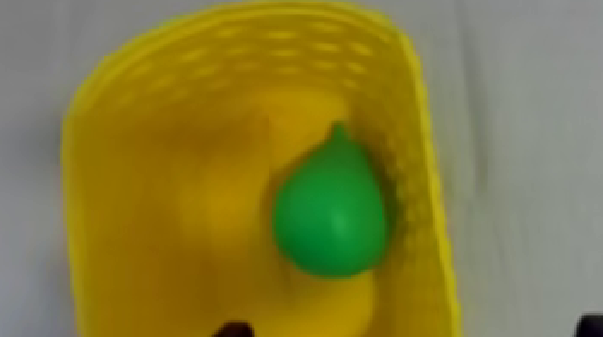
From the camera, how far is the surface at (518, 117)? Around 42.2 cm.
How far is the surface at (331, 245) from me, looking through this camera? Somewhere near 36.5 cm.
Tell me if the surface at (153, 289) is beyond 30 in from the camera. nope
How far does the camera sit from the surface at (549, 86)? Around 42.2 cm.
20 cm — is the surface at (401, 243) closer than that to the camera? nope
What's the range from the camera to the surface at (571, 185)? It's 40.7 cm away.
